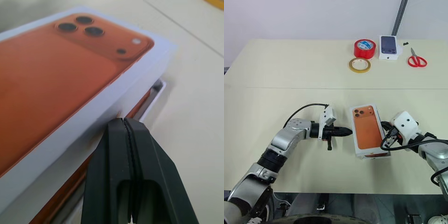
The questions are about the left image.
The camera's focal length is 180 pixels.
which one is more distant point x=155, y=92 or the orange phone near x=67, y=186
Point x=155, y=92
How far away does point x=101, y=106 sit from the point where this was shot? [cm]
8.7 cm
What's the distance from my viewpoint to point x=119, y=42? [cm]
12.3 cm
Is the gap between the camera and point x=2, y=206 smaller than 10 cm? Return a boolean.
True
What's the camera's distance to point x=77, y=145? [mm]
78 mm
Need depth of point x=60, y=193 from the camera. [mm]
87 mm
